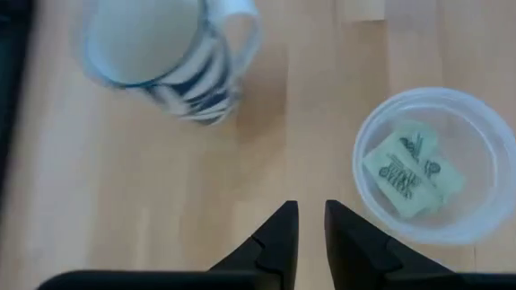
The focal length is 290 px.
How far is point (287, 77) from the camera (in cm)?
27.5
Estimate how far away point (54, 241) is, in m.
0.280
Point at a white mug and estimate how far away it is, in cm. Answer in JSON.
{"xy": [156, 52], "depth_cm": 17.2}
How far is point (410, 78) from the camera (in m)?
0.258
